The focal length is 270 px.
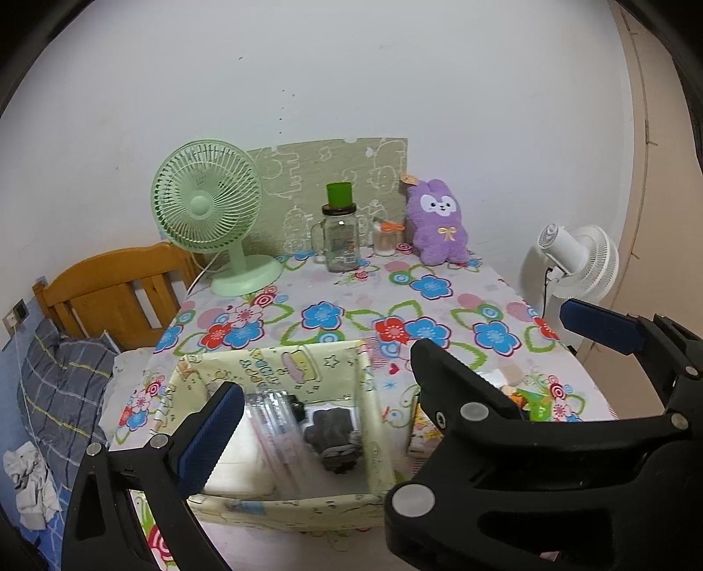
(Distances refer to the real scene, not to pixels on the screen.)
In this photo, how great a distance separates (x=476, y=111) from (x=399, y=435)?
743 mm

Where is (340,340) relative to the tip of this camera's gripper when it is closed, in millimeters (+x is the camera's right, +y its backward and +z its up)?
(-20, -268, -14)

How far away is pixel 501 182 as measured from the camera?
629mm

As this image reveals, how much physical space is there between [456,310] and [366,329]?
160 millimetres

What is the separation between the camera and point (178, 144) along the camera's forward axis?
469 millimetres

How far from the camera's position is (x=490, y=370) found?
324 mm

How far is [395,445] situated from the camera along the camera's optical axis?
0.255 metres

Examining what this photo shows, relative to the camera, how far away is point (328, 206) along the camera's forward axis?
0.522 meters

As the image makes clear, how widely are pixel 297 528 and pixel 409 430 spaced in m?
0.159

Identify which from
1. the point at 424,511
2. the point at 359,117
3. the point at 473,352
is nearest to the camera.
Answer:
the point at 424,511

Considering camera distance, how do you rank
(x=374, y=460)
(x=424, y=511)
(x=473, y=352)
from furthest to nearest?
(x=473, y=352), (x=374, y=460), (x=424, y=511)

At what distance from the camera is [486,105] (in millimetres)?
501

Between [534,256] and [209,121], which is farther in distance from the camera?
[534,256]

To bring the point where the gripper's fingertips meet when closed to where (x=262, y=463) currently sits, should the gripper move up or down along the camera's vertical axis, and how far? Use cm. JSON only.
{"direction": "down", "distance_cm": 9.9}

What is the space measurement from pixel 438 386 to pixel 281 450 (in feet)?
0.608

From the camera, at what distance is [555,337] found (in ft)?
1.184

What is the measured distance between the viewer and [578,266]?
57.9 centimetres

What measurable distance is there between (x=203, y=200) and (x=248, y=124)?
0.902 feet

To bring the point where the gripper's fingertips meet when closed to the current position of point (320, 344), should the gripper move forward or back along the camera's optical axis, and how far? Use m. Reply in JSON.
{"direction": "forward", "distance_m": 0.119}

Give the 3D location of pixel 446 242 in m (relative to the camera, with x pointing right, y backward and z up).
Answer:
(0.201, -0.557, 0.141)

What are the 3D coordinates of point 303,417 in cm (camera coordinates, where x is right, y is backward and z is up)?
(-4.9, -24.5, -10.7)

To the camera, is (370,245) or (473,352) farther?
(370,245)

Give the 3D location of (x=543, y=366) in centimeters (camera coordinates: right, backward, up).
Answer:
(27.3, -31.4, -8.6)

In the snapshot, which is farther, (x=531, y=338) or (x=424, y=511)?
(x=531, y=338)

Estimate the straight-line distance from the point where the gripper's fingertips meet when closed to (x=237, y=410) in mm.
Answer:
58

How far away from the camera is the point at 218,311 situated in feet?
1.571

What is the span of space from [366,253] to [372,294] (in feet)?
0.629
